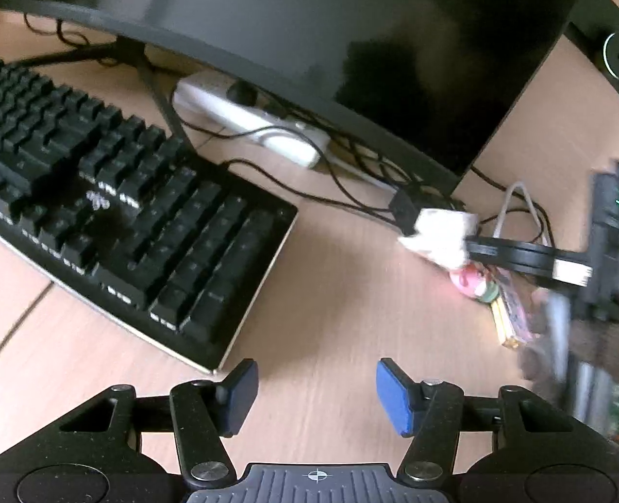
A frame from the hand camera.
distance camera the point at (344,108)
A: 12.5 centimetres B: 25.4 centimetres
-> B
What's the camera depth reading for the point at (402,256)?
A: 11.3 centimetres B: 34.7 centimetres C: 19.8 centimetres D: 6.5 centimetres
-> B
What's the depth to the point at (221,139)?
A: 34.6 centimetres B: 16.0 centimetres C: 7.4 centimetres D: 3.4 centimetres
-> A
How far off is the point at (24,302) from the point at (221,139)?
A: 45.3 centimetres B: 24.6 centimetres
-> B
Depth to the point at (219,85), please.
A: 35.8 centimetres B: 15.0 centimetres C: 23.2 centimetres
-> A
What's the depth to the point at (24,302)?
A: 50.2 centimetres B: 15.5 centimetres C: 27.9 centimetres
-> B
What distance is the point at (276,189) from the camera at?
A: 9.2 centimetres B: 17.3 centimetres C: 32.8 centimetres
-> C
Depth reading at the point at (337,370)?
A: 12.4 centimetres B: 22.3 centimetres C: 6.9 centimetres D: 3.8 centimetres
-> B
